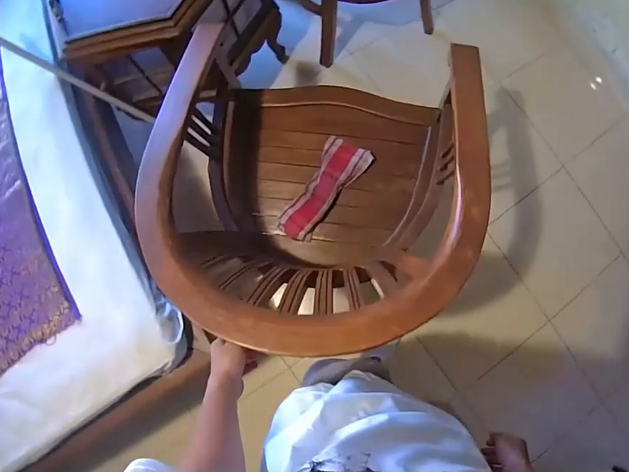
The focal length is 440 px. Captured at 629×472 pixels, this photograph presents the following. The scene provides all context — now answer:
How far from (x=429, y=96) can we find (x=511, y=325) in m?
0.833

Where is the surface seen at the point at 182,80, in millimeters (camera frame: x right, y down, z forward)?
(-254, -283, 753)

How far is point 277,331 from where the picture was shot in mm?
587

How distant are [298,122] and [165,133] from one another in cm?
39.4

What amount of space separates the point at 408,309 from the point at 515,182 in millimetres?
962

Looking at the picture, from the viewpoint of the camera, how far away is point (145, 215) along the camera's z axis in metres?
0.665

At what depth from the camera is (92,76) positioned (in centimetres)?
96.4

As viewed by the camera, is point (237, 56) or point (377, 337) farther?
point (237, 56)

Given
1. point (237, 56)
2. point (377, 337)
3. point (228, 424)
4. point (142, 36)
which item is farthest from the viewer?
point (237, 56)

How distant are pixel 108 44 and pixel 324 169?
0.610m

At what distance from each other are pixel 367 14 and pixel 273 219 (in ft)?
3.097

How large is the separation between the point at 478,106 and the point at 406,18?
990mm

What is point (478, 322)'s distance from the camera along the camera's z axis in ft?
4.224

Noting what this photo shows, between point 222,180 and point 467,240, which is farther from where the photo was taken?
point 222,180

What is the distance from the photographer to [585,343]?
1.224m

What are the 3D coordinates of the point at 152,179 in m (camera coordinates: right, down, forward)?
(-0.269, -0.089, 0.683)

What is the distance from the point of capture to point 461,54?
29.10 inches

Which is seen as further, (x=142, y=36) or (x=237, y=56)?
(x=237, y=56)

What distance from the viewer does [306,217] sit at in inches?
38.62

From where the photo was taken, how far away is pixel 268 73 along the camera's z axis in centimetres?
140.6

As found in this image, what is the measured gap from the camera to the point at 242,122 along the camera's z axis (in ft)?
3.256

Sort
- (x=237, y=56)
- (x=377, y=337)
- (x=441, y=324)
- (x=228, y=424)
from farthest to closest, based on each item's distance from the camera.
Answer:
(x=441, y=324), (x=237, y=56), (x=377, y=337), (x=228, y=424)

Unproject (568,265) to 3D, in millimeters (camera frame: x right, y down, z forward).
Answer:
(828, 106, 1257)
